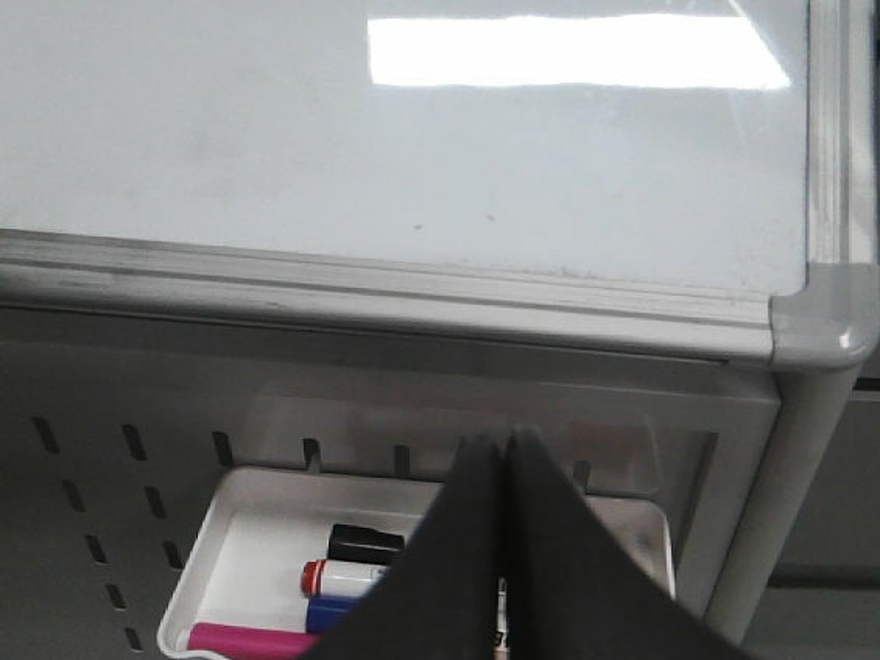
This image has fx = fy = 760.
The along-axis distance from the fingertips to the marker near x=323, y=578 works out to 15.9 centimeters.
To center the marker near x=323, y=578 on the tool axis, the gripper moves 7.4 centimeters to the left and 15.7 centimeters down.
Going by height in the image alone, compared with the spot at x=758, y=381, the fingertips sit lower.
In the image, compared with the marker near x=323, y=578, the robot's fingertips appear higher.
